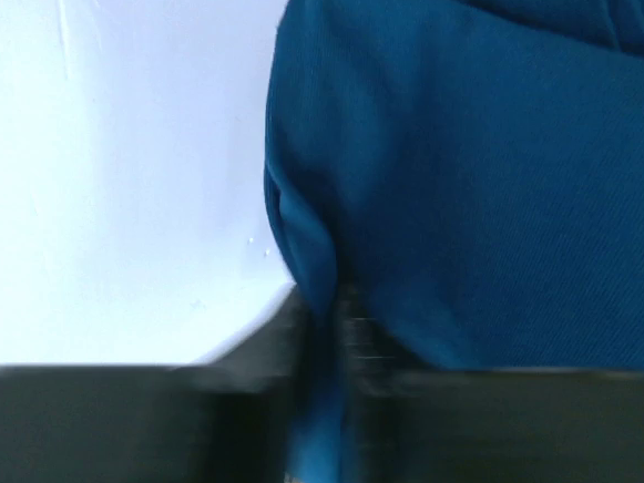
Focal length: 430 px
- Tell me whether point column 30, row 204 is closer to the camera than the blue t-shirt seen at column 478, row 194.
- Nope
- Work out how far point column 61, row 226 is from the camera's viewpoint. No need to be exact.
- The depth is 19 centimetres.
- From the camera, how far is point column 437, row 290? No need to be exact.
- It's 14 centimetres away.
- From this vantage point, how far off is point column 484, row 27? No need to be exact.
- It's 13 centimetres away.
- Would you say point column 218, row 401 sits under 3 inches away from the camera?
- Yep
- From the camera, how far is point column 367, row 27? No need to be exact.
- Around 14 centimetres.
